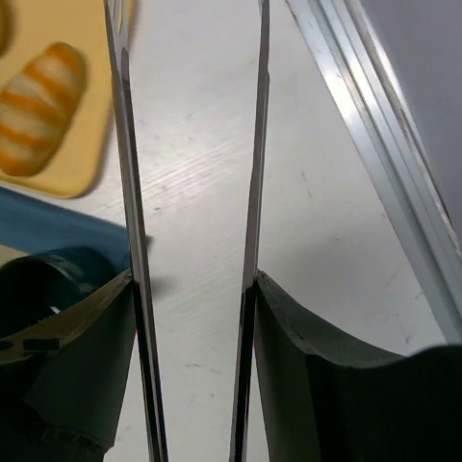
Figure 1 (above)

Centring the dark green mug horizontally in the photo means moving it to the right.
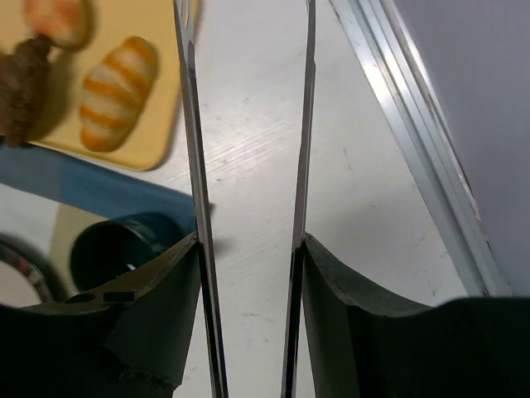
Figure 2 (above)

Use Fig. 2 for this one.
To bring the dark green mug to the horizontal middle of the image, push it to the right.
